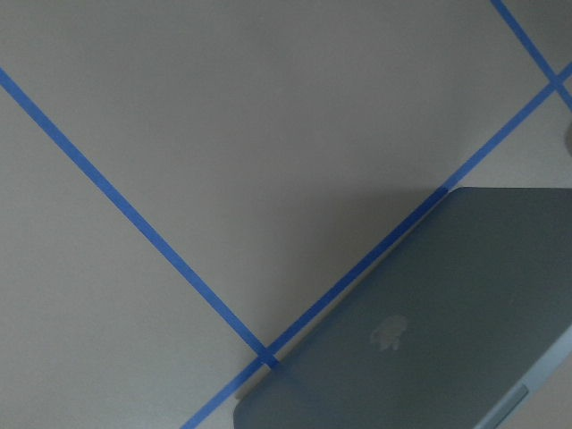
What's the depth of the spot at pixel (x=553, y=143) in this frame?
42.8 cm

What's the depth of the spot at pixel (x=433, y=57) in this frame?
40.6 cm

What's the depth of the spot at pixel (x=86, y=246) in this frame?
36.7 cm

What's the depth of the spot at pixel (x=567, y=162) in this frame?
43.1 cm

What's the depth of the spot at pixel (x=287, y=144) in this frame?
38.9 cm

What's the depth of the spot at pixel (x=101, y=173) in this frame?
36.6 cm

Is the spot at pixel (x=269, y=195) more distant from the camera than 20 cm? (yes/no)
yes

